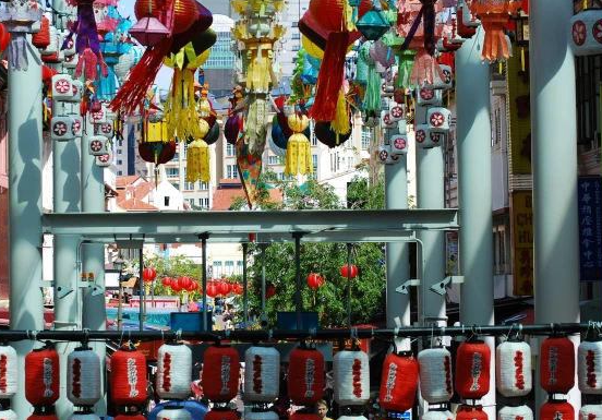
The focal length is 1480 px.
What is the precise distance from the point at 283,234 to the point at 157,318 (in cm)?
2741

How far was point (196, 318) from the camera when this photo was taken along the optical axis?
72.0ft

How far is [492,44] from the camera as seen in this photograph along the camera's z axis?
17312mm

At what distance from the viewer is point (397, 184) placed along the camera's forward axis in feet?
93.0

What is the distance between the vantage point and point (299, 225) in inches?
777

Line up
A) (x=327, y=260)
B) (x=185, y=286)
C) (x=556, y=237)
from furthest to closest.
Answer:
(x=185, y=286) > (x=327, y=260) > (x=556, y=237)

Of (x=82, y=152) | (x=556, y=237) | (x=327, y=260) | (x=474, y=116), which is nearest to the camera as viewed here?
(x=556, y=237)

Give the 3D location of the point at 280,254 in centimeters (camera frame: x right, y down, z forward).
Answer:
(-60, 133, 4409)

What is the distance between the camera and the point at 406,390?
13598 mm

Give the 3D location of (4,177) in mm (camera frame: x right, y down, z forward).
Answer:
(-10754, -1186, 53485)

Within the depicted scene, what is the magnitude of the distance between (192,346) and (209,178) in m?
10.7

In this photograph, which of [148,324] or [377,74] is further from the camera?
[148,324]

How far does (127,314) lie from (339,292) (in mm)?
6867

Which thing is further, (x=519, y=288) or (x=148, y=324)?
(x=148, y=324)

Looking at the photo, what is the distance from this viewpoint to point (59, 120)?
23779 mm

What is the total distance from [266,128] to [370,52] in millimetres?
5287

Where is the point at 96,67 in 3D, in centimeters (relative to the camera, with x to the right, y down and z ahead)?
(-312, -218, 2244)

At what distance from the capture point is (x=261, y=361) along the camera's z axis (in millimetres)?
13944

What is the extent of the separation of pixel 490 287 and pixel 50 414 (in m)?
8.67

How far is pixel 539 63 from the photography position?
16021mm

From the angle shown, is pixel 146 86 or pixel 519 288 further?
pixel 519 288

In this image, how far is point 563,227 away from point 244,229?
16.9 feet

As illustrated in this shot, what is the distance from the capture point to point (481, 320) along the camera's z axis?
68.8ft
